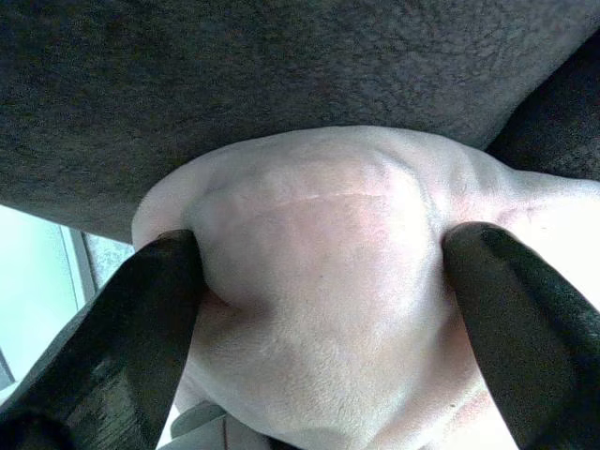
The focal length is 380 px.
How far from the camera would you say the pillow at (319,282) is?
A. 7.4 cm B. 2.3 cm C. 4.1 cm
A. 7.4 cm

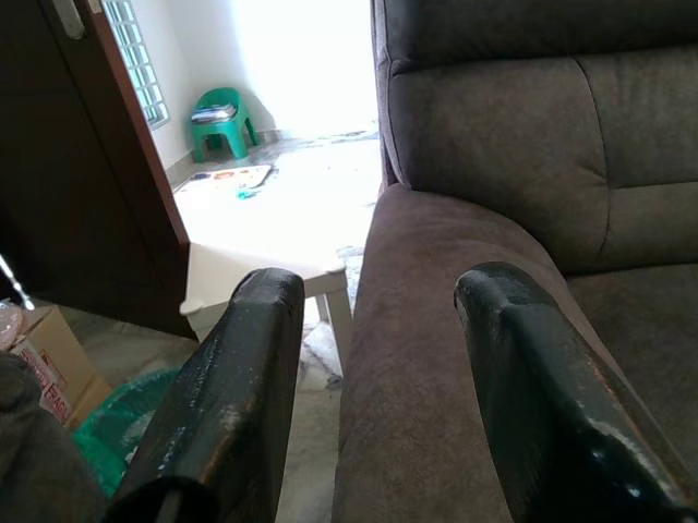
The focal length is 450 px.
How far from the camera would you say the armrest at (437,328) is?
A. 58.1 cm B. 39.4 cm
B. 39.4 cm

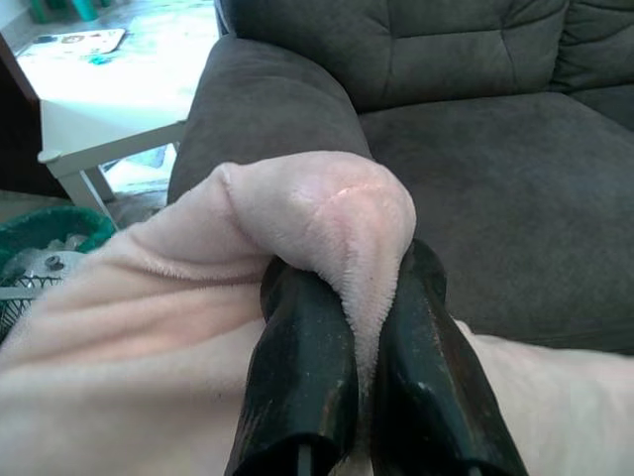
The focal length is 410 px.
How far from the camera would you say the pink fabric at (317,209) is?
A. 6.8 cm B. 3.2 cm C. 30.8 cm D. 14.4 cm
A. 6.8 cm

